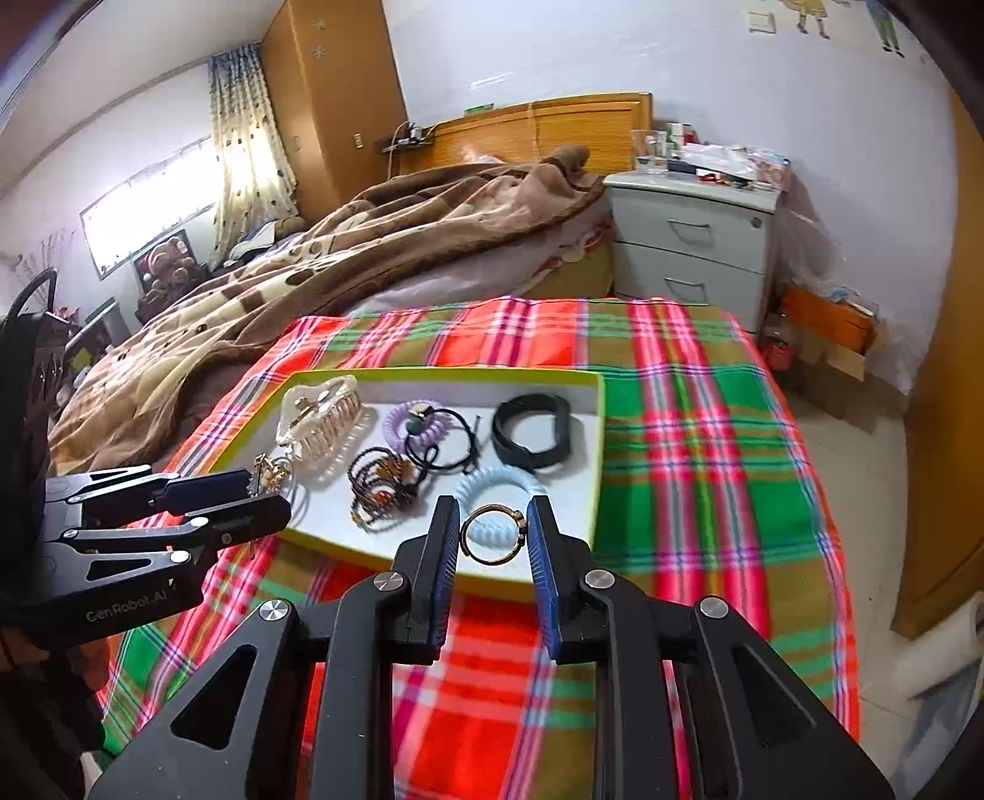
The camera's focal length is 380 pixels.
Q1. Measured against the black wristband, does the plaid cloth located at (712, 495) sit left or right in the frame?
A1. right

Q2. Is the black wristband small enough across to fit between gripper fingers set to 1 inch?
A2. No.

